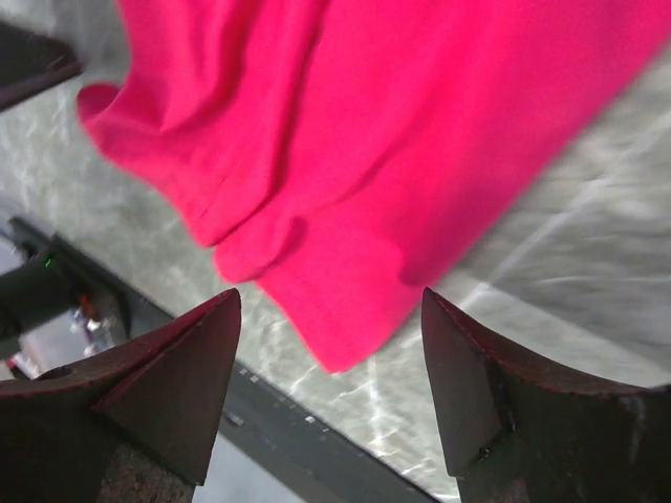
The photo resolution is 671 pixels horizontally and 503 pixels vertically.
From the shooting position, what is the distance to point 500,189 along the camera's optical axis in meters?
0.137

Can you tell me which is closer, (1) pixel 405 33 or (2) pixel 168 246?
(1) pixel 405 33

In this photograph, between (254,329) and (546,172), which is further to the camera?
(254,329)

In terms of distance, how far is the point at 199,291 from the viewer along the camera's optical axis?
296mm

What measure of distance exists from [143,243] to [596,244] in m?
0.296

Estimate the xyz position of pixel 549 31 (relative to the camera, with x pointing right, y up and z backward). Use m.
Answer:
(0.055, 0.059, -0.110)

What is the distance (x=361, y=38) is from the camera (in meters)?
0.139

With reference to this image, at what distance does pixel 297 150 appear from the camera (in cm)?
17.8

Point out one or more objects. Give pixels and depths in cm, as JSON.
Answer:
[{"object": "shirt", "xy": [367, 126], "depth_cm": 15.3}, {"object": "dark rail", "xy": [305, 441], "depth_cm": 30.2}]

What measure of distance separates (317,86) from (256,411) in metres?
0.260

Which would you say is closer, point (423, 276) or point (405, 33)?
point (405, 33)

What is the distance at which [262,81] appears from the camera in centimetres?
17.2

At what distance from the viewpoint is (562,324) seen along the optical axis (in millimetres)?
150

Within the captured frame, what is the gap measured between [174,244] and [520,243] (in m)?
0.228

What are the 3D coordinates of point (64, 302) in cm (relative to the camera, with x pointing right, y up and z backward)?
(-27.8, -5.3, -40.6)

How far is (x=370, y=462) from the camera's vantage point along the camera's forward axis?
0.266 meters

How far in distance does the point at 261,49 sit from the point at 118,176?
0.176 metres

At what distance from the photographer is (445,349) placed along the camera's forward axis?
0.365 ft
